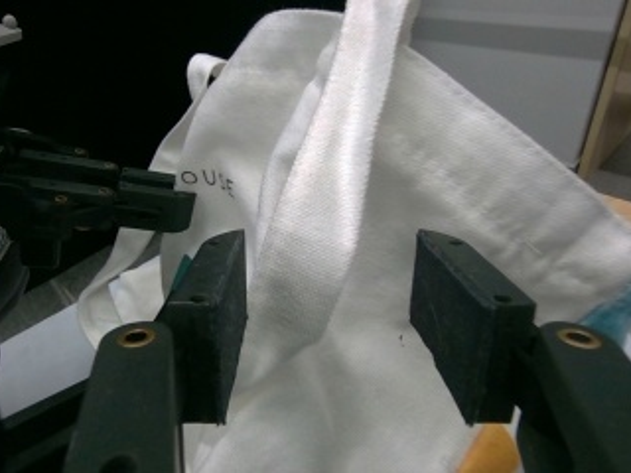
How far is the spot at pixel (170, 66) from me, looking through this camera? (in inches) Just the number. 47.6
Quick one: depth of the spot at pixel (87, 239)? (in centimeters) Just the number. 133.0
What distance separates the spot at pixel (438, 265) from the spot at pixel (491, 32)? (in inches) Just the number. 60.1
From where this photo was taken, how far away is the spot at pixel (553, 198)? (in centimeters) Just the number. 13.3
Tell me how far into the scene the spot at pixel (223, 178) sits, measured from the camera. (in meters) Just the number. 0.214
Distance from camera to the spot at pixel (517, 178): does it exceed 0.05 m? Yes.
